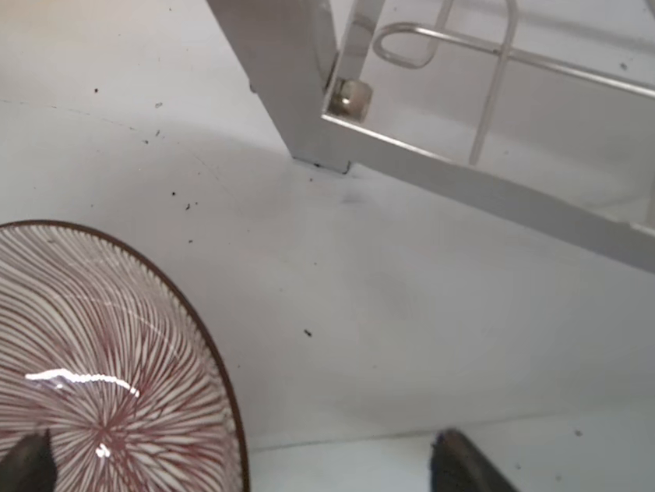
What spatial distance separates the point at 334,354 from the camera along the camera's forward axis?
0.173 meters

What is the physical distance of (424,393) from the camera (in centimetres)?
17.0

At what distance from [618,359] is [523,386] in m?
0.026

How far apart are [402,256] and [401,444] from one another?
5.1 cm

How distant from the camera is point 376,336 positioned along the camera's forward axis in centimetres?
17.2

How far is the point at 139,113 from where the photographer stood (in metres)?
0.187

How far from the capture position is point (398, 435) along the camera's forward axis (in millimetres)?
169

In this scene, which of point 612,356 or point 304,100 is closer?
point 304,100

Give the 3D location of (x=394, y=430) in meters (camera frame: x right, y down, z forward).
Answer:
(0.018, 0.050, 0.170)

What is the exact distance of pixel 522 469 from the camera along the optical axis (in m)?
0.166

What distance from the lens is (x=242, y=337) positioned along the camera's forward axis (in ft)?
0.578

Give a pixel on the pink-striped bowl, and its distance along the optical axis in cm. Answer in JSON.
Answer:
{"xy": [33, 410], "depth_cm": 16.6}

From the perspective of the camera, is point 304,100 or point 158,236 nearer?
point 304,100

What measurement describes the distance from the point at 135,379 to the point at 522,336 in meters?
0.118

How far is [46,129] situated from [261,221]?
9.6 centimetres

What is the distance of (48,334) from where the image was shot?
0.160 metres

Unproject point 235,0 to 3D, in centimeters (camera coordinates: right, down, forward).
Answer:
(-1.5, -3.8, 8.1)
